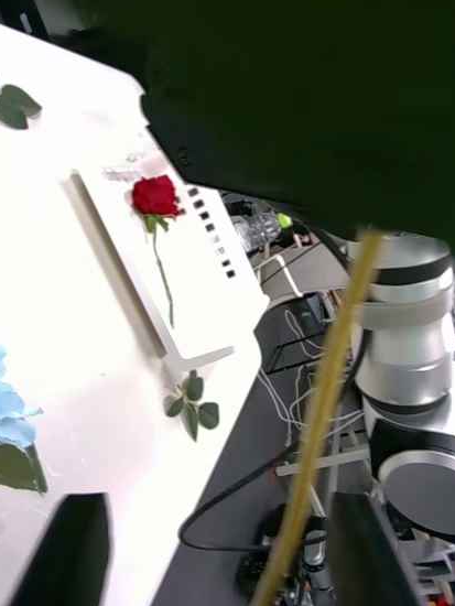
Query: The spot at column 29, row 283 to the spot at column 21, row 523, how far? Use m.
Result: Around 0.242 m.
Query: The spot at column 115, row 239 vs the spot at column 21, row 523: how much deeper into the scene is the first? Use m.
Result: Around 0.236 m deeper.
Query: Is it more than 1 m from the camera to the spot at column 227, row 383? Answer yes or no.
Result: No.
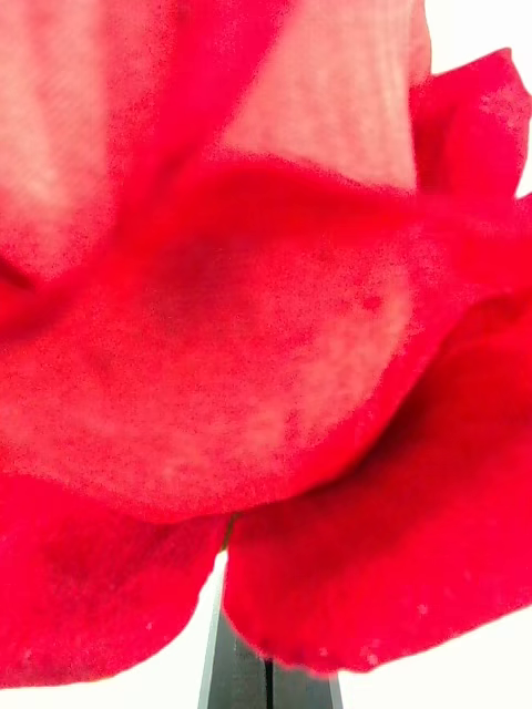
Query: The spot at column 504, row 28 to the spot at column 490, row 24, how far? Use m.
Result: Around 0.008 m.
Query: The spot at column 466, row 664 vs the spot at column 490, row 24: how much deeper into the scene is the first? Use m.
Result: Around 0.068 m deeper.
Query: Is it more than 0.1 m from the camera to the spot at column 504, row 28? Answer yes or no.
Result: Yes.
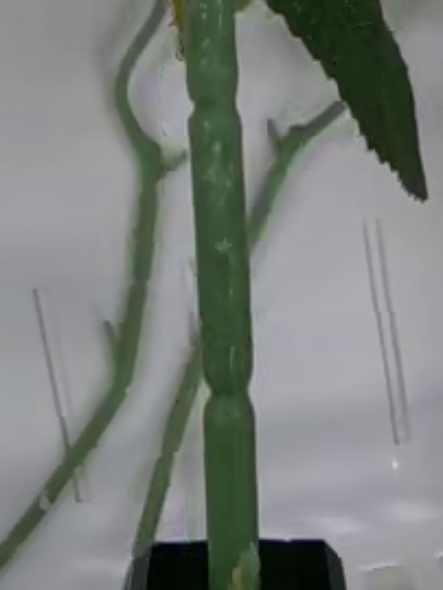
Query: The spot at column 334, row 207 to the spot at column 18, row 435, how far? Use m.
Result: Around 0.124 m.
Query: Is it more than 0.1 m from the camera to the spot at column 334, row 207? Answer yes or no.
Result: Yes.
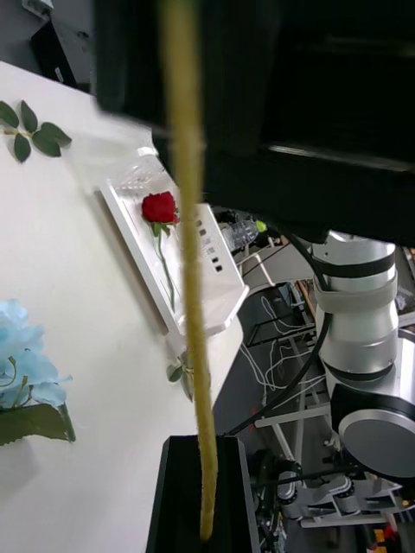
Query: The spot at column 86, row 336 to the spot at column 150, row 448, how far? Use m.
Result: Around 0.202 m.
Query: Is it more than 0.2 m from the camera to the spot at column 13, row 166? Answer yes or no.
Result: Yes.
